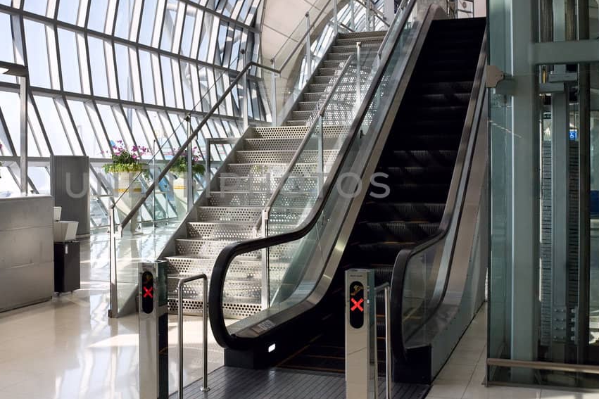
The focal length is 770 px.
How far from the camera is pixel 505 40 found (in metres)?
6.26

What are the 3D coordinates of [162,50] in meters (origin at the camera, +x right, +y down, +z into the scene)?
(-3.96, -4.31, 21.89)

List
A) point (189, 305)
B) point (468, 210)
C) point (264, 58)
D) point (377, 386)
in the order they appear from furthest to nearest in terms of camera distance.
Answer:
point (264, 58) → point (189, 305) → point (468, 210) → point (377, 386)

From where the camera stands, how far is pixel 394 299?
5.71 meters

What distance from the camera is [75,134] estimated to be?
1689 centimetres

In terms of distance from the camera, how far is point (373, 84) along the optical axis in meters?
10.9

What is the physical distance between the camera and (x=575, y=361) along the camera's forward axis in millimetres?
6148

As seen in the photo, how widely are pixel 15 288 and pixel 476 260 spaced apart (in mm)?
5280

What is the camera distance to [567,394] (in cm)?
589

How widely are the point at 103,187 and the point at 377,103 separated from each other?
9068 millimetres

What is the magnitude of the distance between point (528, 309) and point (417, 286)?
0.85 metres

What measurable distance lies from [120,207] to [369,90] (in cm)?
389

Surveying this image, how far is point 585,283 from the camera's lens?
615cm

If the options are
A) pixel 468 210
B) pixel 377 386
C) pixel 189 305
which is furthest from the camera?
pixel 189 305

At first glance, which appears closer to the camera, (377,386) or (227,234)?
(377,386)

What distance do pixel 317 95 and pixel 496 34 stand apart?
7183 millimetres

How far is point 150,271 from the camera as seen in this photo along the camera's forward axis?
16.6 feet

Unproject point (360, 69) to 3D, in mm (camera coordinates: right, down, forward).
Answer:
(895, -1959, 11686)

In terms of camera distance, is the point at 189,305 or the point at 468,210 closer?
the point at 468,210

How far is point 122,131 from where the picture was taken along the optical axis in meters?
18.8

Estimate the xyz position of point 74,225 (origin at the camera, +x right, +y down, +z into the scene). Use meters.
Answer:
(-2.97, 0.34, 9.94)

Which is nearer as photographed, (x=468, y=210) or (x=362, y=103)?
(x=468, y=210)

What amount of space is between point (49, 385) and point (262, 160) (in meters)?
6.18
